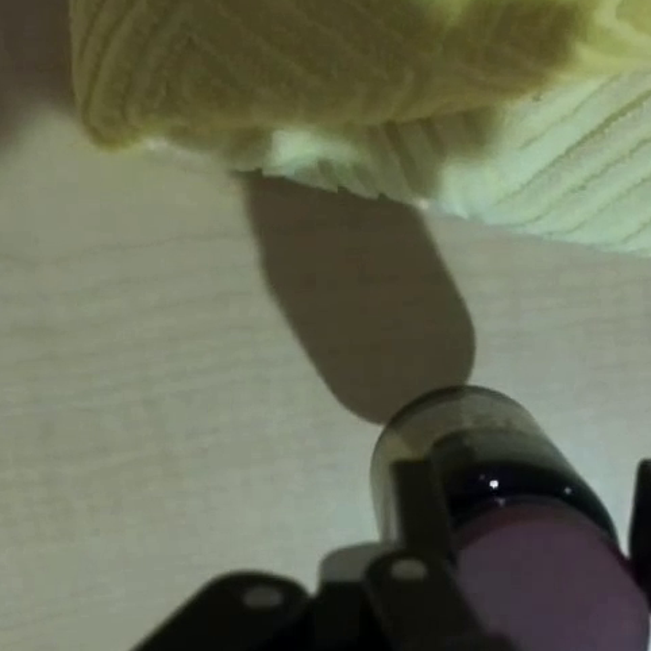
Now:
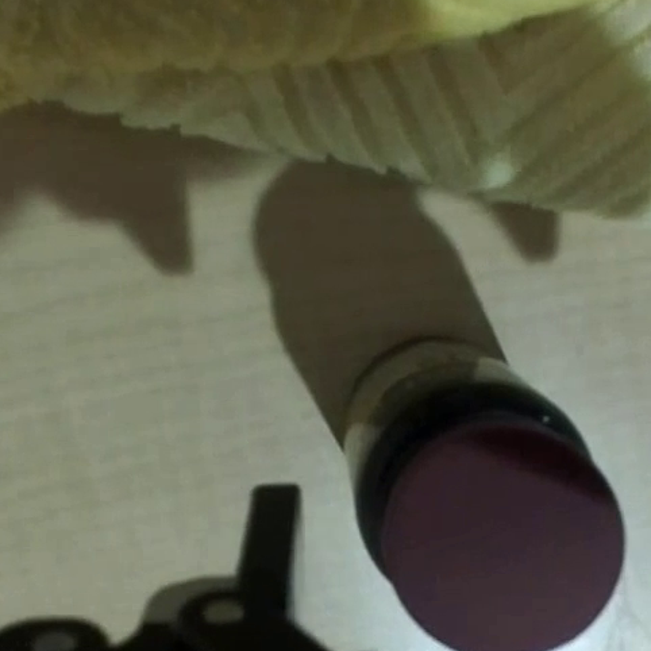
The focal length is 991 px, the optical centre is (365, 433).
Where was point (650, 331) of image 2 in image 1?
[641, 342]
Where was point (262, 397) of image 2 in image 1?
[320, 389]
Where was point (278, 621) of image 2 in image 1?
on the gripper
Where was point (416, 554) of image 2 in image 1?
moved
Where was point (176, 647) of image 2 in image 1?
on the gripper
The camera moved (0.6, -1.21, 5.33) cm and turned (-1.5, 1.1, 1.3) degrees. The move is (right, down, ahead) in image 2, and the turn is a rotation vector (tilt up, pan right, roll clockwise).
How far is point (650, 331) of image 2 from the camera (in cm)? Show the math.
Match in image 1: (641, 342)
Lens distortion: small
Without the rotation = (641, 342) rotated by (1.5, -1.1, -1.3) degrees = (619, 310)
Parallax in x = 619 − 650 = -31 px
Pixels from centre = 619 − 365 = 254 px
Depth = (focal length × move right − pixels from centre × move ahead) / parallax = (991 × 0.6 − 254 × 5.33) / (-31) = (594.6 − 1353.82) / (-31) = -759.22 / (-31) = 24.5 cm
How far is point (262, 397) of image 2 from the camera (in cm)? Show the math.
Match in image 1: (320, 389)
Lens distortion: small
Without the rotation = (320, 389) rotated by (1.5, -1.1, -1.3) degrees = (300, 364)
Parallax in x = 300 − 262 = 38 px
Pixels from centre = 300 − 365 = -65 px
Depth = (focal length × move right − pixels from centre × move ahead) / parallax = (991 × 0.6 − (-65) × 5.33) / 38 = (594.6 − (-346.45)) / 38 = 941.05 / 38 = 24.8 cm
